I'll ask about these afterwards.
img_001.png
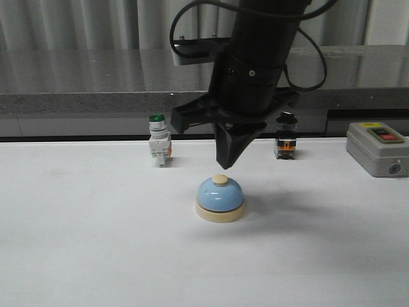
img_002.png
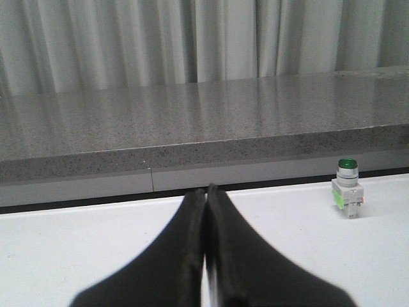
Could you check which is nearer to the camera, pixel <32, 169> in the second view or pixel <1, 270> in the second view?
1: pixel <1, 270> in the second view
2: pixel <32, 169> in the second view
1: pixel <1, 270> in the second view
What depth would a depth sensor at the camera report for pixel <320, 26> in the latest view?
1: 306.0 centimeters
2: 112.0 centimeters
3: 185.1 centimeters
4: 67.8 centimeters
2: 112.0 centimeters
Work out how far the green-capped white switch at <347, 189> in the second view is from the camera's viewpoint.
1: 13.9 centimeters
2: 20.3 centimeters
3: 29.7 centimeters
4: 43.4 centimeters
4: 43.4 centimeters
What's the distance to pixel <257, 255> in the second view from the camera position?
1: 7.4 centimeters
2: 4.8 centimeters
1: 7.4 centimeters
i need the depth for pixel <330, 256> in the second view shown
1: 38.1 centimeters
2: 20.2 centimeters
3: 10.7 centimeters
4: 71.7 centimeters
1: 38.1 centimeters
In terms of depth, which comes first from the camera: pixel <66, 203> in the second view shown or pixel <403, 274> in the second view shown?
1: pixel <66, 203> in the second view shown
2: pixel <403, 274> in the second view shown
2: pixel <403, 274> in the second view shown
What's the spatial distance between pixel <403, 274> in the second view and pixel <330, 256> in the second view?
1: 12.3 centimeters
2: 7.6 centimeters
2: 7.6 centimeters
